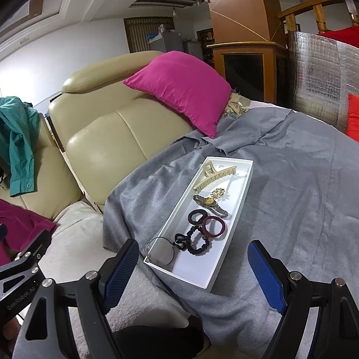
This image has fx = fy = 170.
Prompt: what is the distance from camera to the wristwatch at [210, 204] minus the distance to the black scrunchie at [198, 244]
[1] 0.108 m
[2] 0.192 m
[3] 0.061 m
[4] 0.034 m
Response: 3

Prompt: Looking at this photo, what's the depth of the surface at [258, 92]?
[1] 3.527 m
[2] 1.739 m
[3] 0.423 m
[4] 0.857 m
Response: 4

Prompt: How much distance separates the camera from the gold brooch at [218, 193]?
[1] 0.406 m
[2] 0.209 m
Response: 1

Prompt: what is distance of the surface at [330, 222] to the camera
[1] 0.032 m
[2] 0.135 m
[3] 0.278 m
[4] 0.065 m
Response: 3

